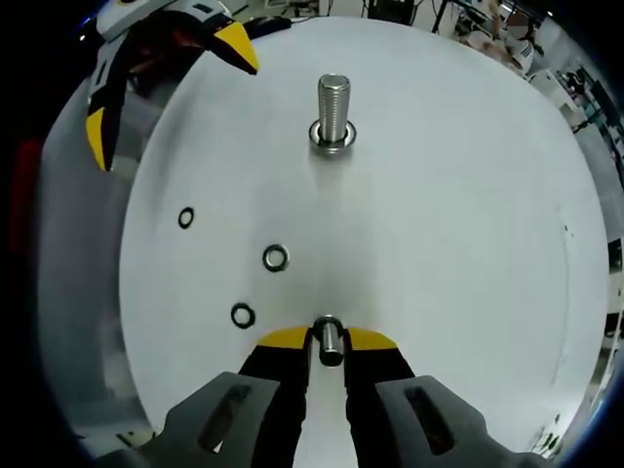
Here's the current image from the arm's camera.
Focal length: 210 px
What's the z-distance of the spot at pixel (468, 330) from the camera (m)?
0.124 m
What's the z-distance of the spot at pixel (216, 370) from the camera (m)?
0.123 m
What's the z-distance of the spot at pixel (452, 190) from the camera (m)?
0.149 m
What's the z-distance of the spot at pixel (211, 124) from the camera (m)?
0.173 m
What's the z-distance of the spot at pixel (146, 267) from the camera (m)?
0.143 m
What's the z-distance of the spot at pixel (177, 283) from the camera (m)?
0.139 m
